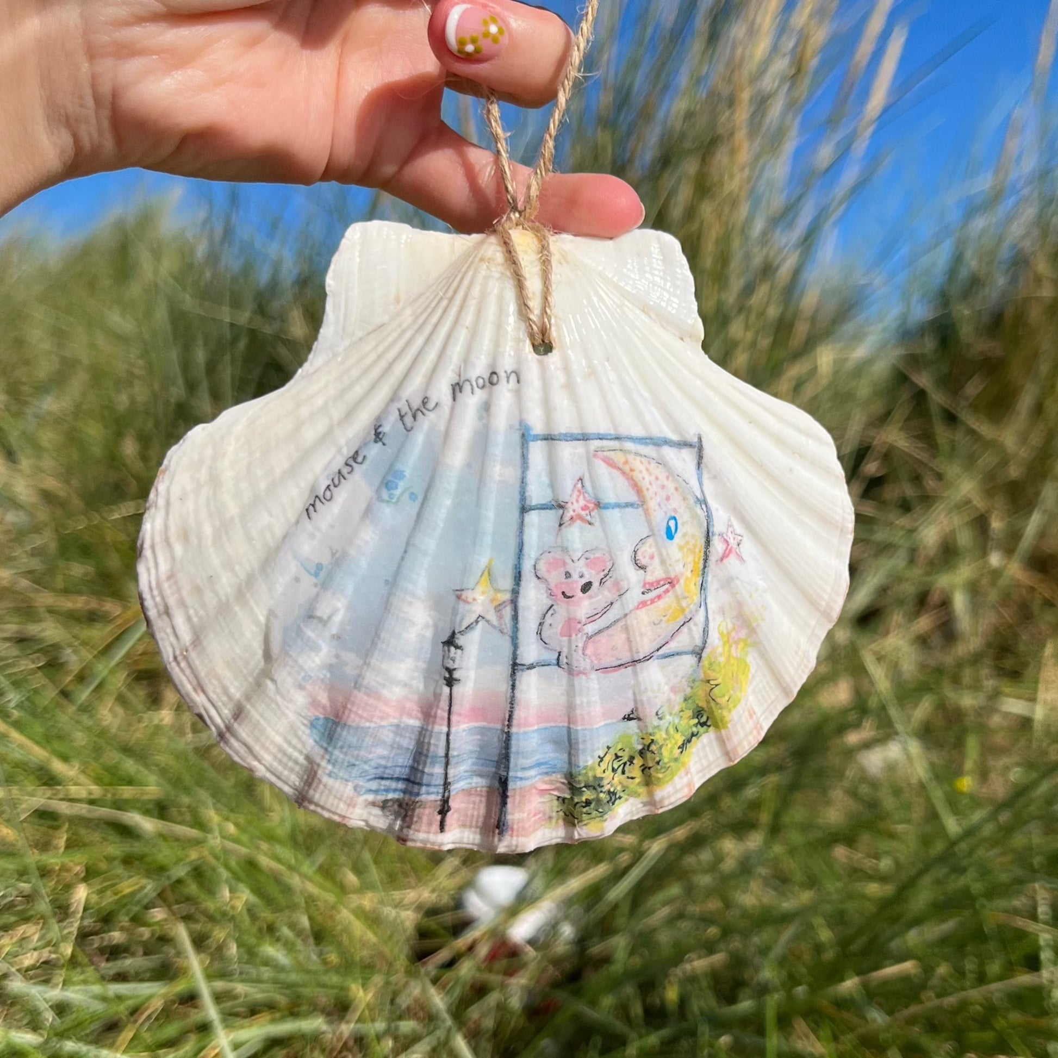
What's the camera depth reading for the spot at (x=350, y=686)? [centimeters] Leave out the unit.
17
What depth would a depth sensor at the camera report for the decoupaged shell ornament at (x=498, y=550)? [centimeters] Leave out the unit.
17
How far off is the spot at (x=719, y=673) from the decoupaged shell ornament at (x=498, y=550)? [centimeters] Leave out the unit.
5
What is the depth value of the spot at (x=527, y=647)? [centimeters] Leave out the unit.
17
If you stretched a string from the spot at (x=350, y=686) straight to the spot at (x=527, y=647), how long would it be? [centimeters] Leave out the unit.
3
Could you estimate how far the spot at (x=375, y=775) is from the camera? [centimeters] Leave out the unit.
17
